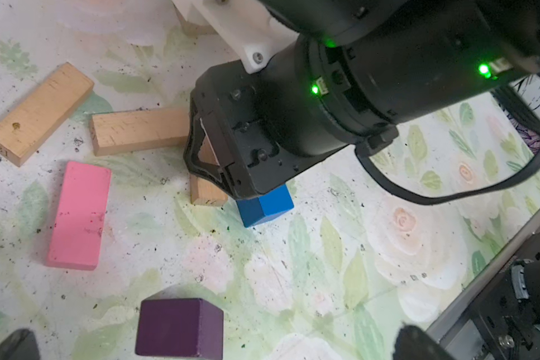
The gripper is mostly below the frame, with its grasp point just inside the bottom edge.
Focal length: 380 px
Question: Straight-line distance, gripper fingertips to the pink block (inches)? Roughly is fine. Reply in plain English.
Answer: About 7 in.

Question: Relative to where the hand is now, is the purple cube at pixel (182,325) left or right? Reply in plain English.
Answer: Hmm, left.

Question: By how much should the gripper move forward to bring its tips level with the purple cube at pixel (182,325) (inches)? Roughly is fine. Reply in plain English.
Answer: Roughly 4 in ahead of the tips.

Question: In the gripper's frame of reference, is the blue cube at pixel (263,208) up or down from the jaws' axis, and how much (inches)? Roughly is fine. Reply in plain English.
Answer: You'd move 3 in down.

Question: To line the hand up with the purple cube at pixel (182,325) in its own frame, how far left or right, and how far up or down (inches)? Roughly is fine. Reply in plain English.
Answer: It's 1 in left and 4 in down.

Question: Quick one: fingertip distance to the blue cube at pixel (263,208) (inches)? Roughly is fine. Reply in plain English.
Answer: Around 7 in, I'd say.

